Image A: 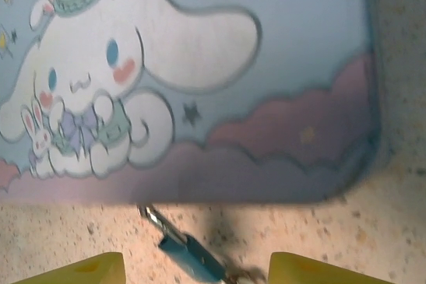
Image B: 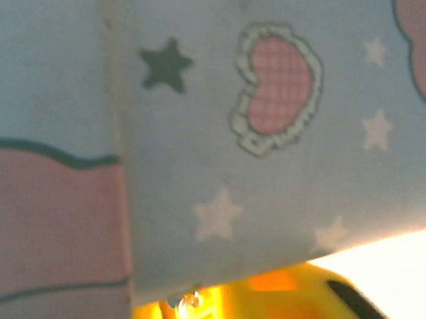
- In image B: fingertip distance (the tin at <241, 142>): 2 in
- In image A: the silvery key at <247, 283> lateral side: right
